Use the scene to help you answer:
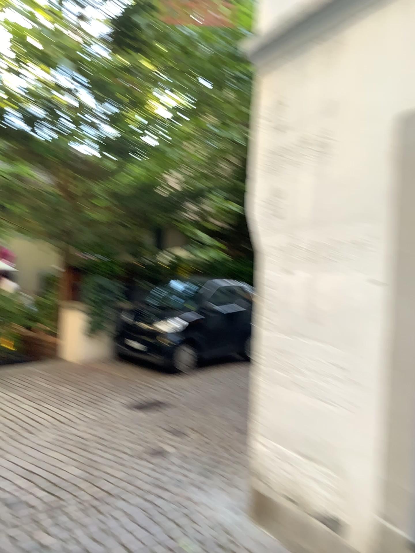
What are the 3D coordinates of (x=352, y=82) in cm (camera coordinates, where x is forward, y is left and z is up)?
(223, -70, 91)

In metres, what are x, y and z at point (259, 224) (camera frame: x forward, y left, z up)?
(2.75, -0.31, 0.27)

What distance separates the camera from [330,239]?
90.4 inches

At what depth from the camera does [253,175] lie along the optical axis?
113 inches

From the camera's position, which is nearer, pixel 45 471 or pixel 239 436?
pixel 45 471

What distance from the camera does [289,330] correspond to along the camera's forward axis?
2.51 meters

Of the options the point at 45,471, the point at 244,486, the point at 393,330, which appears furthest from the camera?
the point at 45,471

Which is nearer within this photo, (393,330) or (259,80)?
(393,330)

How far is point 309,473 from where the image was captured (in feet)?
7.70

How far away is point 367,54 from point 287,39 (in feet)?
2.09

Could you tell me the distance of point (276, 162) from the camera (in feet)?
8.80

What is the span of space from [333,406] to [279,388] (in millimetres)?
394

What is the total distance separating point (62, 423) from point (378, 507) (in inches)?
129

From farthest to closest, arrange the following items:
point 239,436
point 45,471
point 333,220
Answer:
1. point 239,436
2. point 45,471
3. point 333,220

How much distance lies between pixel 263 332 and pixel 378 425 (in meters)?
0.86

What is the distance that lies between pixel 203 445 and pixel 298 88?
2.95 metres

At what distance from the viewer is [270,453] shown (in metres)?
2.61

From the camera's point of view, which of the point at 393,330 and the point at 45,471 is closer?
the point at 393,330

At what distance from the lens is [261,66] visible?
111 inches

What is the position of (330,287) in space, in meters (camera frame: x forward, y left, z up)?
(2.28, -0.61, -0.08)

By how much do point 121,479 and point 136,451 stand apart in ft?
1.83

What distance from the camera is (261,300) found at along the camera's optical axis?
8.87 ft

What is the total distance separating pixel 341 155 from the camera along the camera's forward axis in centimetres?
227
